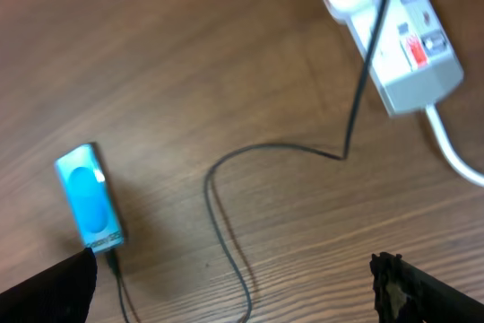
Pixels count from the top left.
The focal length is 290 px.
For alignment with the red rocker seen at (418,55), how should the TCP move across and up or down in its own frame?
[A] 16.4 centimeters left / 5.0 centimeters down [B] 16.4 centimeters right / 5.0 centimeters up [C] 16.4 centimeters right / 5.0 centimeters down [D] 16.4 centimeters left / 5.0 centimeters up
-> [B]
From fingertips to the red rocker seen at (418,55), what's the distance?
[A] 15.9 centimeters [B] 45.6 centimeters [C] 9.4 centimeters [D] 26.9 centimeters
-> [D]
